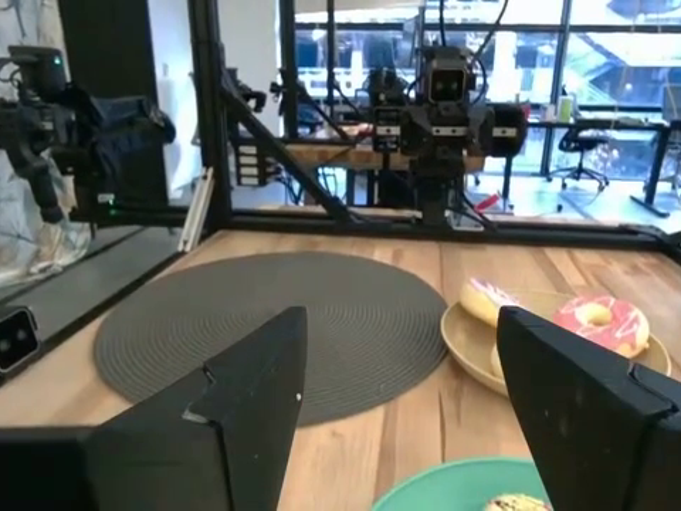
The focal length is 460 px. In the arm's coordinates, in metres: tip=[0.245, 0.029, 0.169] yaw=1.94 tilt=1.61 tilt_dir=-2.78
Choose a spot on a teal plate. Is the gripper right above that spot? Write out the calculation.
Teal plate: pixel (454, 487)
Spot straight below the gripper: below the picture
Offset right in the picture ~ 0.038 m
Offset up in the picture ~ 0.119 m
Picture right, in the arm's axes = (cos(yaw), sin(yaw)) = (cos(1.94), sin(1.94)) = (-0.361, 0.933)
Picture up, in the arm's axes = (-sin(yaw), cos(yaw)) = (-0.933, -0.361)
Move = offset right * picture right + offset up * picture up = 0.038 * (-0.361, 0.933) + 0.119 * (-0.933, -0.361) = (-0.125, -0.008) m
New position = tip + move = (0.245, 0.029) + (-0.125, -0.008) = (0.120, 0.021) m
Distance to move = sqrt((-0.125)**2 + (-0.008)**2) = 0.125 m
Lined up (within 0.02 m)? 0.125 >= 0.02, so no
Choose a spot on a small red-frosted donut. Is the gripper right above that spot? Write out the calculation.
Small red-frosted donut: pixel (603, 318)
Spot straight below the gripper: below the picture
Offset right in the picture ~ 0.208 m
Offset up in the picture ~ 0.293 m
Picture right, in the arm's axes = (cos(yaw), sin(yaw)) = (cos(1.94), sin(1.94)) = (-0.361, 0.933)
Picture up, in the arm's axes = (-sin(yaw), cos(yaw)) = (-0.933, -0.361)
Move = offset right * picture right + offset up * picture up = 0.208 * (-0.361, 0.933) + 0.293 * (-0.933, -0.361) = (-0.348, 0.088) m
New position = tip + move = (0.245, 0.029) + (-0.348, 0.088) = (-0.103, 0.117) m
Distance to move = sqrt((-0.348)**2 + 0.088**2) = 0.359 m
Lined up (within 0.02 m)? 0.359 >= 0.02, so no
